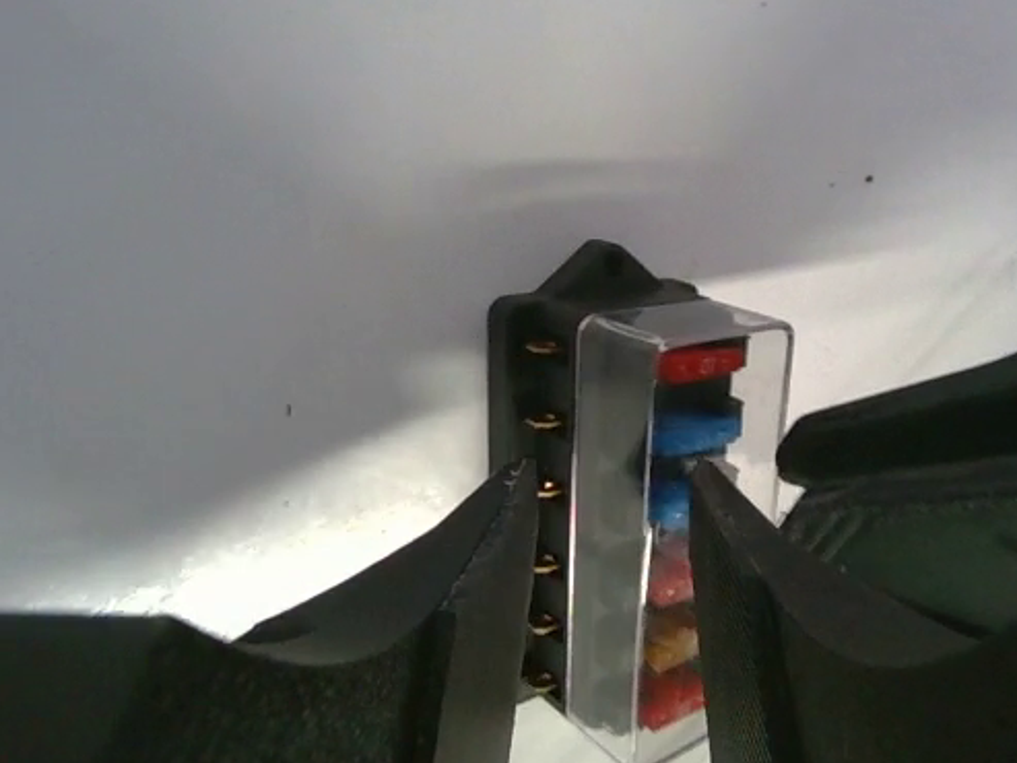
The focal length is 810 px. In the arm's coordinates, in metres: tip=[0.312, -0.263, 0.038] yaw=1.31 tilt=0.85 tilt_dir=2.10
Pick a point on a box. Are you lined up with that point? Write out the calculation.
Box: pixel (632, 537)
Spot straight below the gripper: (527, 444)
Offset right in the picture ≈ 0.010 m
Offset up in the picture ≈ -0.016 m
Picture right, in the arm's axes = (cos(yaw), sin(yaw)) = (cos(1.31), sin(1.31)) = (0.258, 0.966)
Picture up, in the arm's axes = (-sin(yaw), cos(yaw)) = (-0.966, 0.258)
Move = offset right × picture right + offset up × picture up = 0.010 × (0.258, 0.966) + (-0.016) × (-0.966, 0.258) = (0.018, 0.006) m
New position = tip + move = (0.312, -0.263) + (0.018, 0.006) = (0.330, -0.257) m
Length of the move = √(0.018² + 0.006²) = 0.019 m
Lined up (within 0.02 m)? 0.019 < 0.02, so yes
